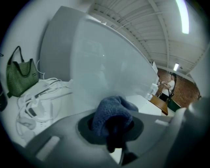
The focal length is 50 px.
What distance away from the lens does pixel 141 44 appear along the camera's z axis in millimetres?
2034

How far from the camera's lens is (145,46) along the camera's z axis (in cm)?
205.2

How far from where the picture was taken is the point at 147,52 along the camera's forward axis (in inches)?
99.10
